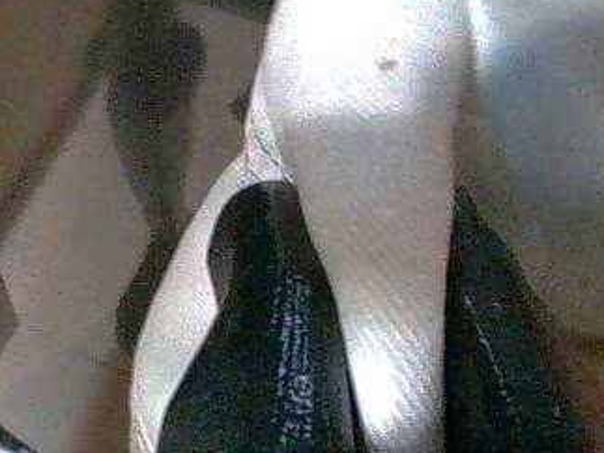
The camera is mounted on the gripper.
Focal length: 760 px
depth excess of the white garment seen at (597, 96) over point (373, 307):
20 millimeters
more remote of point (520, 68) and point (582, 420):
point (520, 68)
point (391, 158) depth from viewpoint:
68 millimeters
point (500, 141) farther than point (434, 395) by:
24 millimeters
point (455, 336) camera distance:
65 millimeters
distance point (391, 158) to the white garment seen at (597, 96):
32 millimeters
